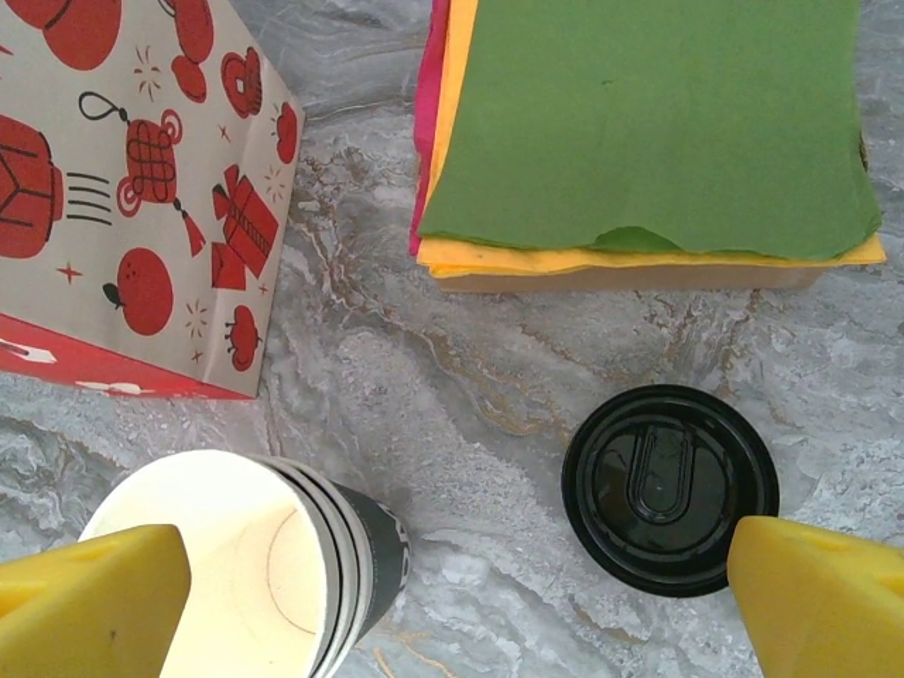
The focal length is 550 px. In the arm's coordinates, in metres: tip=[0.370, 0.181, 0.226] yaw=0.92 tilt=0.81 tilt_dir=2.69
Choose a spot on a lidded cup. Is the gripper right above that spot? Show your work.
Lidded cup: pixel (671, 488)
Spot straight below the gripper: (543, 540)
Offset right in the image ≈ 0.062 m
Offset up in the image ≈ 0.022 m
Image right, in the arm's axes = (cos(yaw), sin(yaw)) = (cos(0.92), sin(0.92)) = (0.606, 0.796)
Image up, in the arm's axes = (-sin(yaw), cos(yaw)) = (-0.796, 0.606)
Move = offset right × image right + offset up × image up = 0.062 × (0.606, 0.796) + 0.022 × (-0.796, 0.606) = (0.020, 0.063) m
Target = tip + move = (0.370, 0.181) + (0.020, 0.063) = (0.390, 0.244) m
Length of the move = √(0.020² + 0.063²) = 0.066 m
Lined up (within 0.02 m)? 0.066 ≥ 0.02, so no
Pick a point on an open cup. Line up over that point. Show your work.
Open cup: pixel (247, 567)
Spot straight below the gripper: (543, 540)
Offset right in the image ≈ -0.128 m
Offset up in the image ≈ -0.009 m
Image right, in the arm's axes = (cos(yaw), sin(yaw)) = (cos(0.92), sin(0.92)) = (0.606, 0.796)
Image up, in the arm's axes = (-sin(yaw), cos(yaw)) = (-0.796, 0.606)
Move = offset right × image right + offset up × image up = -0.128 × (0.606, 0.796) + (-0.009) × (-0.796, 0.606) = (-0.070, -0.107) m
Target = tip + move = (0.370, 0.181) + (-0.070, -0.107) = (0.300, 0.074) m
Length of the move = √((-0.070)² + (-0.107)²) = 0.128 m
Already lined up (within 0.02 m)? 0.128 ≥ 0.02, so no
